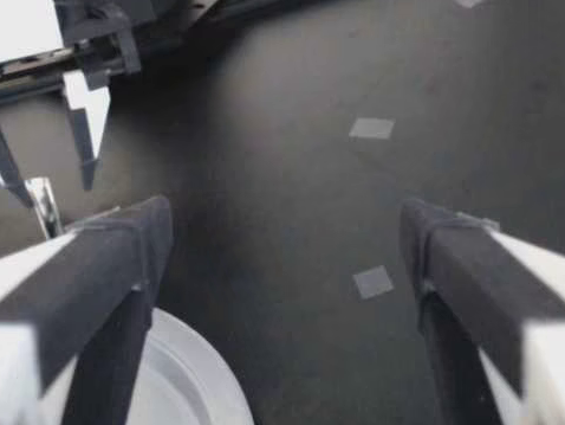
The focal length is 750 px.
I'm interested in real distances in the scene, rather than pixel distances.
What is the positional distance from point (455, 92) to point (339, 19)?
6.02 inches

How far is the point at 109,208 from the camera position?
530 mm

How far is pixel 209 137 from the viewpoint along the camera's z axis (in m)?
0.56

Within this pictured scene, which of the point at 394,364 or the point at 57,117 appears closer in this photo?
the point at 394,364

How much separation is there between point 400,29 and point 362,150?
15.4 centimetres

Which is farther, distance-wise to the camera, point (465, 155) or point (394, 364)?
point (465, 155)

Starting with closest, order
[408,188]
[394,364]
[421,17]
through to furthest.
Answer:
[394,364] → [408,188] → [421,17]

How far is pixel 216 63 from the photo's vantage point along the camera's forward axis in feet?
2.10

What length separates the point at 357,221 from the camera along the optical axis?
0.47 meters

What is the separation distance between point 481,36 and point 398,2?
0.303 feet

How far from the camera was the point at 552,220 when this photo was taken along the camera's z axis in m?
0.44

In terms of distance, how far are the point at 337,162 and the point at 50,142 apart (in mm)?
243

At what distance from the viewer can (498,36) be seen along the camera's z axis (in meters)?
0.58

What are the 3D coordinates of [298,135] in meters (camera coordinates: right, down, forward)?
(0.012, -0.056, 0.545)

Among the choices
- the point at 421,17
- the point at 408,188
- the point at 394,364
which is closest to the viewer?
the point at 394,364

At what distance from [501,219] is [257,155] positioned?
17.9cm

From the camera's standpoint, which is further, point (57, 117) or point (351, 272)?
point (57, 117)

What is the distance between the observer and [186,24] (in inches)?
25.56

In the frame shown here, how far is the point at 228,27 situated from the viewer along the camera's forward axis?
2.224 ft

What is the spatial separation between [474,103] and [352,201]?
0.12 meters

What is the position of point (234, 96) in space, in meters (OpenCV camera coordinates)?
(-0.038, -0.092, 0.598)

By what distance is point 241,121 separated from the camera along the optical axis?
573 millimetres

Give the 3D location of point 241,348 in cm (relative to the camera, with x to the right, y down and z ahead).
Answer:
(-2.3, 7.6, 41.8)
